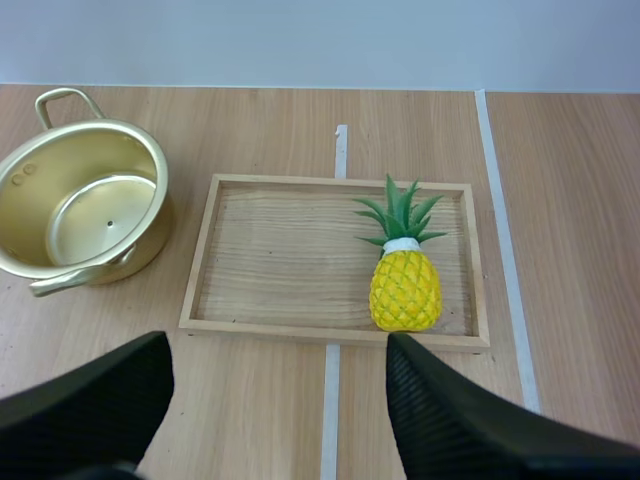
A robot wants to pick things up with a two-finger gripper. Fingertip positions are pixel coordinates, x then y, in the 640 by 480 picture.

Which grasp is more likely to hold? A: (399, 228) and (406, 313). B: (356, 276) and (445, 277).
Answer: B

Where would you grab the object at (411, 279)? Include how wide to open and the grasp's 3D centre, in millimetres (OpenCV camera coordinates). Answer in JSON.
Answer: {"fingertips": [[356, 267], [448, 270]], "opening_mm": 78, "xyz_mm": [68, 22, 331]}

